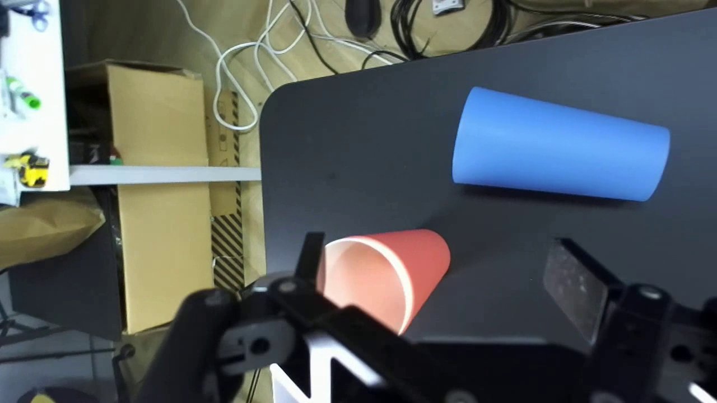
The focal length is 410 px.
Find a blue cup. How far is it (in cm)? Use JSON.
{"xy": [560, 146], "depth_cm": 32.6}
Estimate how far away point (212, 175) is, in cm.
127.0
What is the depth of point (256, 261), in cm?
159.4
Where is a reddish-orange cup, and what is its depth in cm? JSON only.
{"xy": [423, 257], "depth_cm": 35.0}
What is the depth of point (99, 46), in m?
1.932
